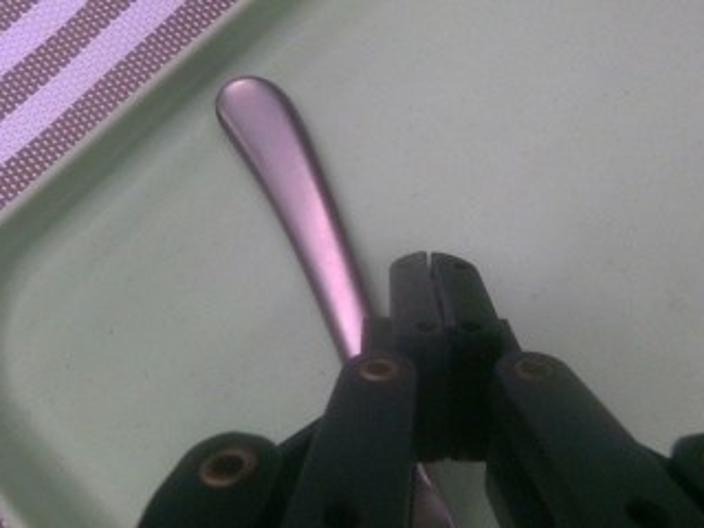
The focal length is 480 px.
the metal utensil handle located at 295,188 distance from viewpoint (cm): 12.2
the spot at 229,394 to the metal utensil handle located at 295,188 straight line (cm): 5.3
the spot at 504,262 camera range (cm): 11.6
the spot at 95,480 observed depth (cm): 11.3
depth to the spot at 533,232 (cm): 11.7
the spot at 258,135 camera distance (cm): 12.5
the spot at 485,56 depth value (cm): 12.8
